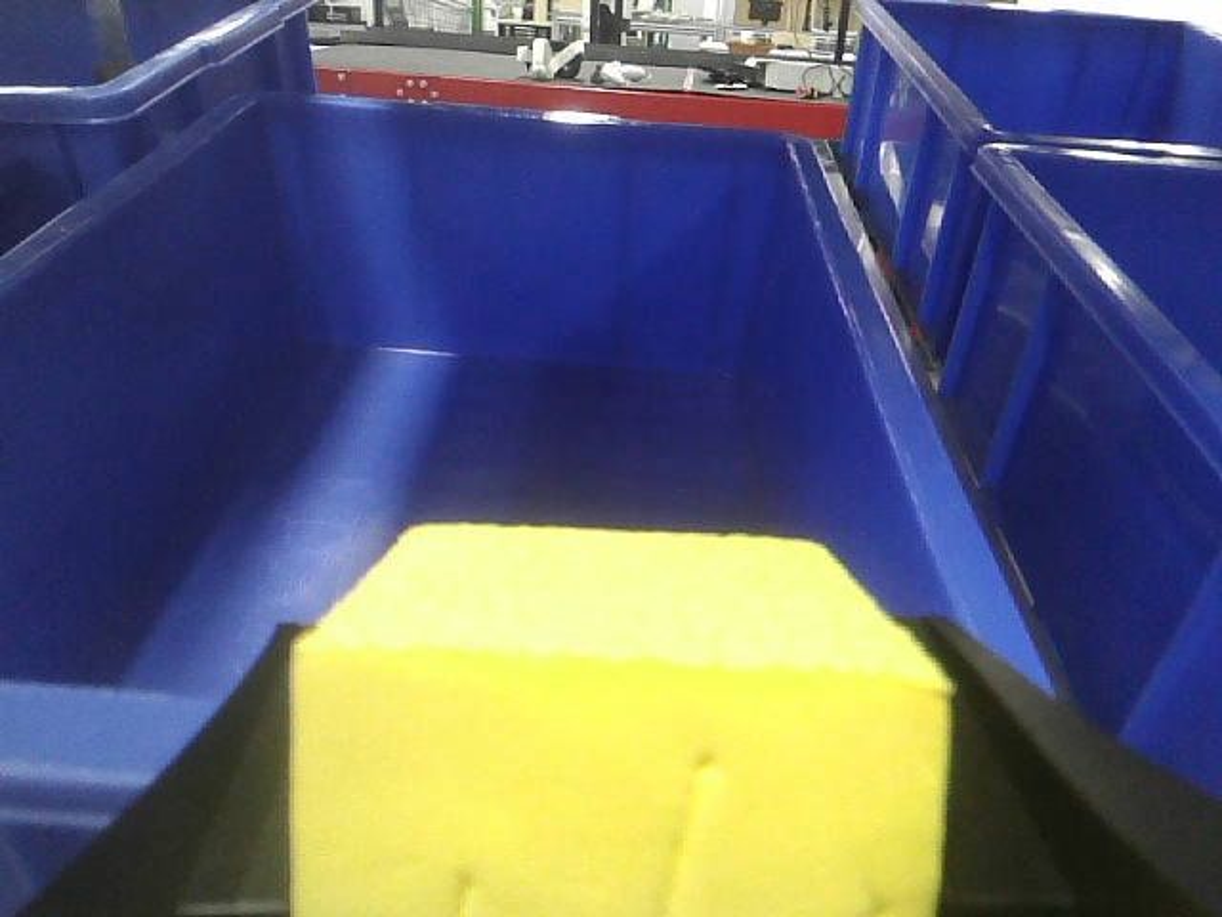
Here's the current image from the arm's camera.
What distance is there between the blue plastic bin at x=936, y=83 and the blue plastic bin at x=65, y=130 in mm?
Looks like 592 mm.
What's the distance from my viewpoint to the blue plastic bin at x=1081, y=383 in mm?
The camera is 461 mm from the blue plastic bin at x=1081, y=383.
